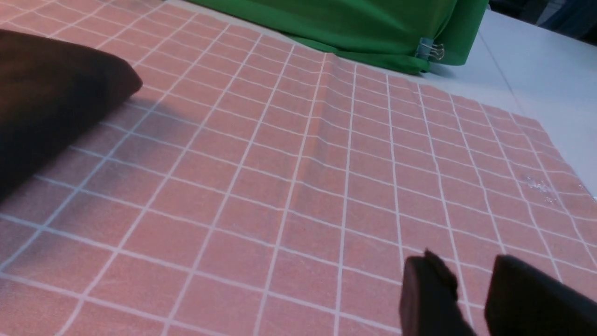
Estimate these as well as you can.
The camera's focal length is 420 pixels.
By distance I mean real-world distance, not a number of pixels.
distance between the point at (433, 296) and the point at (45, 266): 242 mm
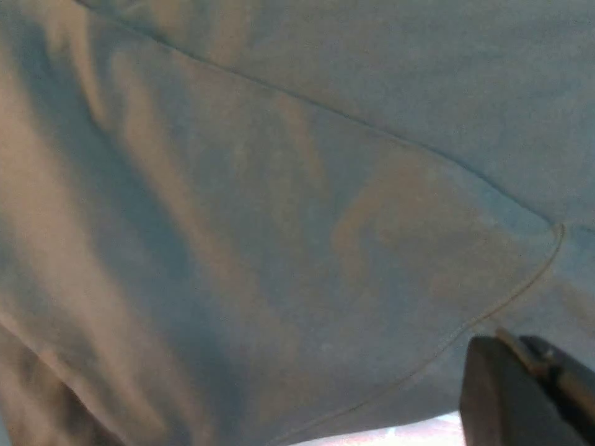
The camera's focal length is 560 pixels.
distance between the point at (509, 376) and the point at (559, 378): 8 mm
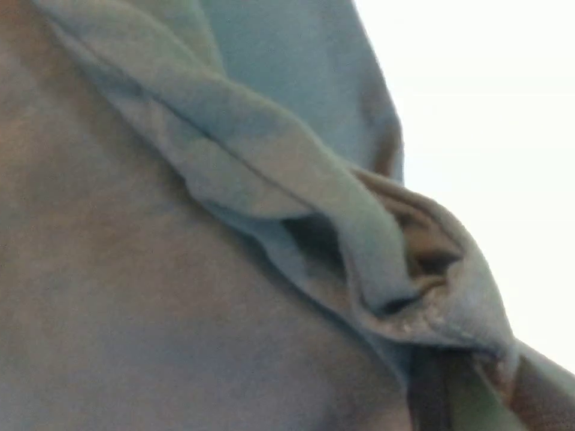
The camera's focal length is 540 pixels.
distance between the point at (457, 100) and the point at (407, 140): 30 mm
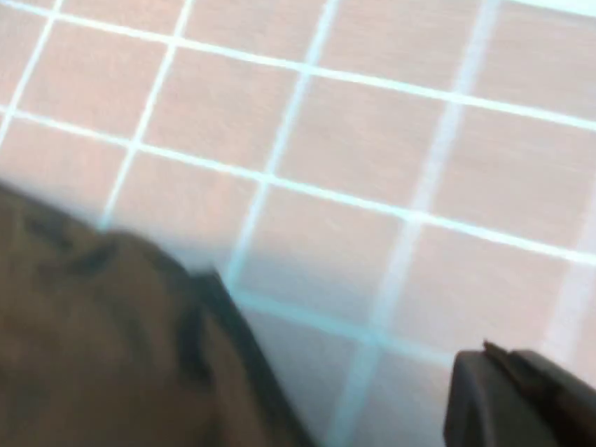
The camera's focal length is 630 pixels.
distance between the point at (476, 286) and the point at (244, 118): 88 mm
